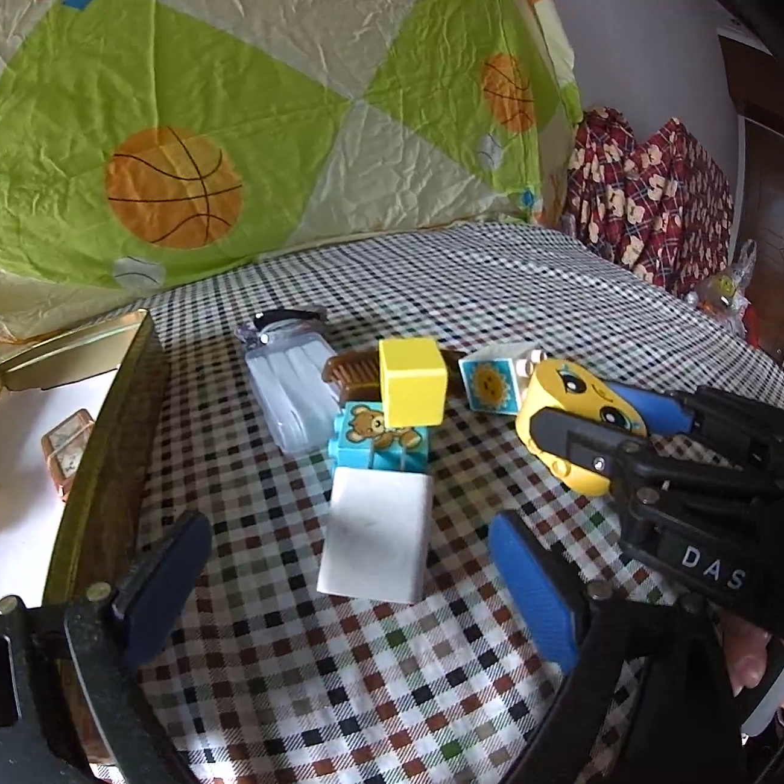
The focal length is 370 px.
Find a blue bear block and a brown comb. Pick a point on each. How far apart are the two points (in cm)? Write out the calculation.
Blue bear block: at (378, 441), depth ~ 15.2 cm
Brown comb: at (351, 371), depth ~ 17.8 cm
Offset in the image plane ~ 3.3 cm
Depth offset = 17.8 - 15.2 = 2.6 cm
Distance = sqrt(offset in the image plane**2 + depth offset**2) = sqrt(3.3**2 + 2.6**2) = 4.2 cm
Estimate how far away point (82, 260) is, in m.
0.317
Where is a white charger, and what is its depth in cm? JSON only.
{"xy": [378, 537], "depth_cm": 12.1}
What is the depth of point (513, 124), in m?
0.438
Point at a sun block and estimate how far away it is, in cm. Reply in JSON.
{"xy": [493, 383], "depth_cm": 18.8}
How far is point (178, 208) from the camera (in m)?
0.336
